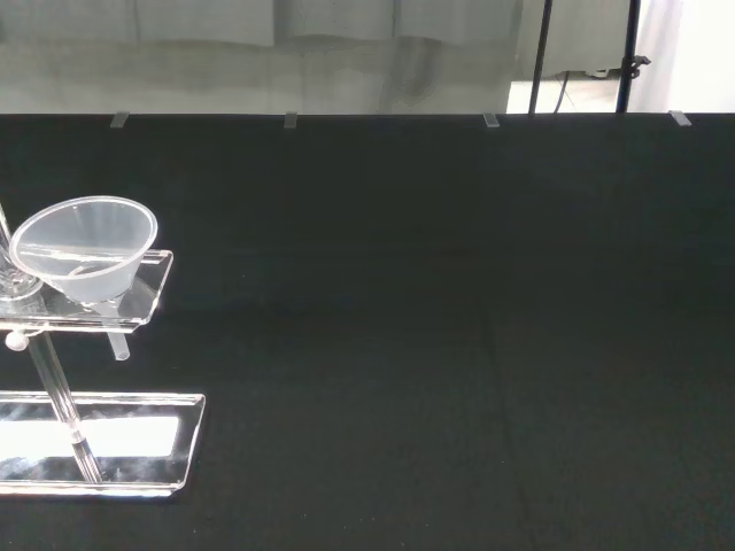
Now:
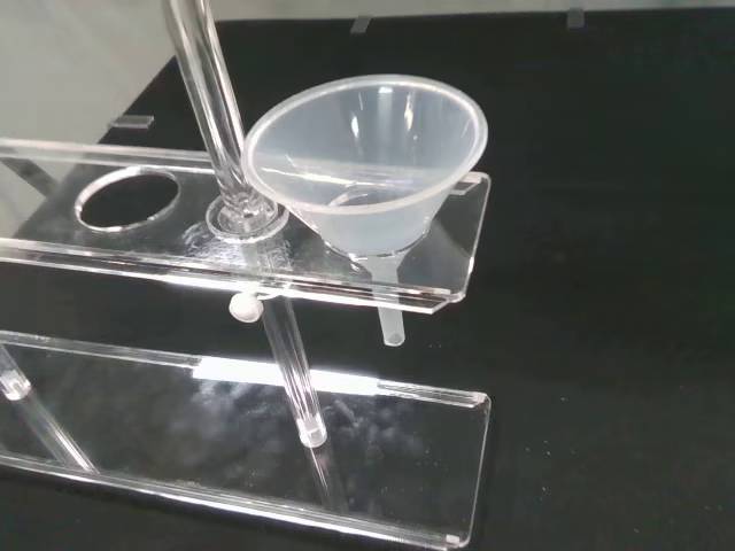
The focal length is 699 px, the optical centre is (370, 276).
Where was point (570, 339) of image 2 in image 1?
[263, 353]
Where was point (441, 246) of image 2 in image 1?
[142, 293]
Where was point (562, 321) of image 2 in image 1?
[259, 342]
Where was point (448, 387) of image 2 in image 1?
[177, 393]
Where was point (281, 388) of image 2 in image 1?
[49, 404]
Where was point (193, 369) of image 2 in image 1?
out of view
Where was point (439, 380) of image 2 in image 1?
[171, 388]
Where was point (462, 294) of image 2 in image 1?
[147, 320]
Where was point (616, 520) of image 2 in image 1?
[279, 459]
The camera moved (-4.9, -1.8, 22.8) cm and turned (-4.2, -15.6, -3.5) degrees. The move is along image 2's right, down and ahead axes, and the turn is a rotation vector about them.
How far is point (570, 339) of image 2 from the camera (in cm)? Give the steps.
In image 1: (263, 353)
Lens distortion: small
Corrected for the turn = (263, 353) rotated by (4.2, 15.6, 3.5) degrees = (452, 300)
Disparity in x = 452 - 570 = -118 px
Pixels from centre = 452 - 370 = 82 px
Depth = (focal length × move right - pixels from centre × move ahead) / disparity = (699 × (-4.9) - 82 × 22.8) / (-118) = (-3425.1 - 1869.6) / (-118) = -5294.7 / (-118) = 44.9 cm
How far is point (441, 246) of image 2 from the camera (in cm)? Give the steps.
In image 1: (142, 293)
Lens distortion: small
Corrected for the turn = (142, 293) rotated by (4.2, 15.6, 3.5) degrees = (341, 234)
Disparity in x = 341 - 441 = -100 px
Pixels from centre = 341 - 370 = -29 px
Depth = (focal length × move right - pixels from centre × move ahead) / disparity = (699 × (-4.9) - (-29) × 22.8) / (-100) = (-3425.1 - (-661.2)) / (-100) = -2763.9 / (-100) = 27.6 cm
